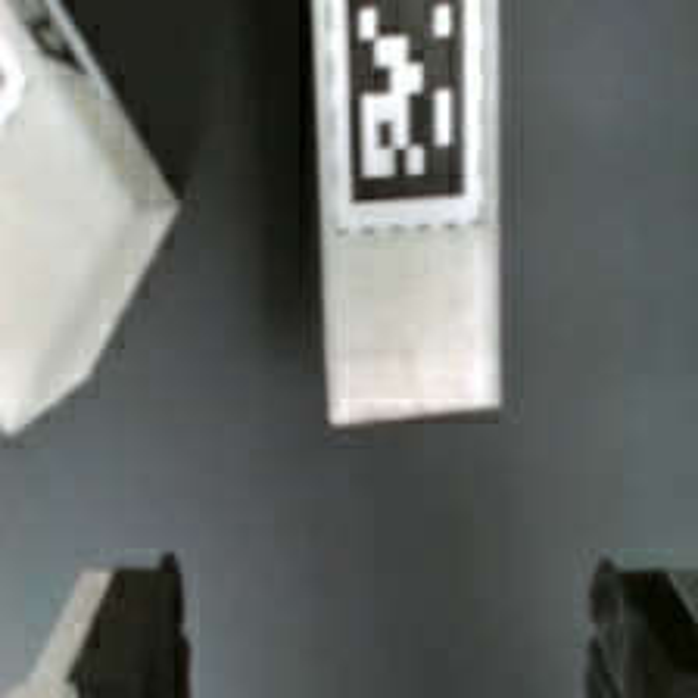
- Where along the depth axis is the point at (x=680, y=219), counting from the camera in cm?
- About 11.8cm
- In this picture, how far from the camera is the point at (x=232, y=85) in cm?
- About 10.6cm
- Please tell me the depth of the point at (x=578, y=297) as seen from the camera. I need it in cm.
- About 11.8cm
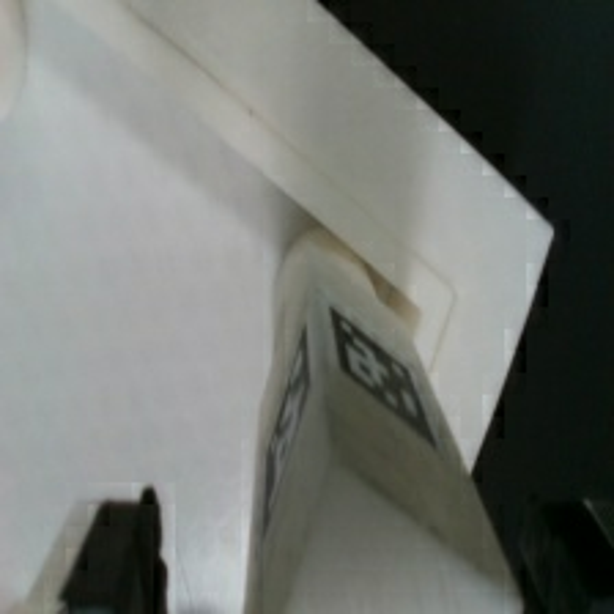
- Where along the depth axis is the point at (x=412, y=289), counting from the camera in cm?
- About 11.7cm
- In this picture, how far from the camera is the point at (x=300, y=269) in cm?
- About 12.0cm
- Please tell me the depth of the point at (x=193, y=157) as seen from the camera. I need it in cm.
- About 13.3cm
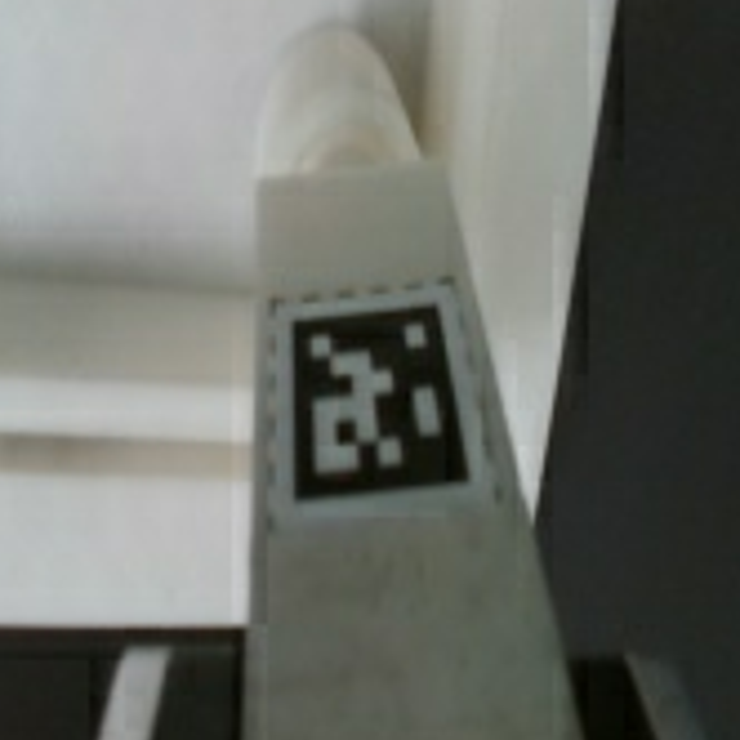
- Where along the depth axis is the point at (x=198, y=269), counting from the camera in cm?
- About 15.3cm
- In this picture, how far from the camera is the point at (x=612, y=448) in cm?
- About 18.9cm
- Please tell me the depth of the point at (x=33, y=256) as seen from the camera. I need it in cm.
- About 14.6cm
